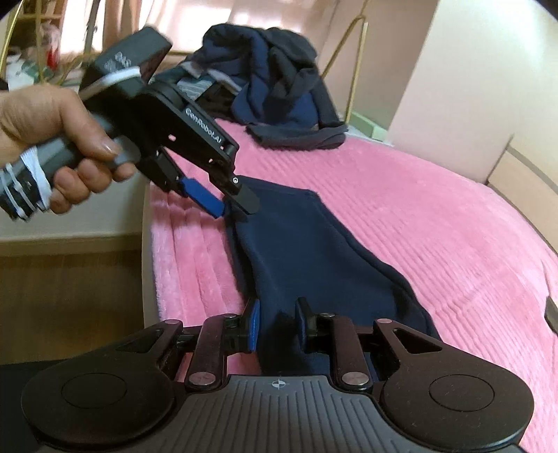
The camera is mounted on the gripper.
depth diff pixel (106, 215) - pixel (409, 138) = -23.4 cm
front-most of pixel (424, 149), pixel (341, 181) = Pixel (341, 181)
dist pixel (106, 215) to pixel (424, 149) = 134.6 cm
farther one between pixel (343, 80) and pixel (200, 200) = Pixel (343, 80)
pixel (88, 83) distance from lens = 15.8 cm
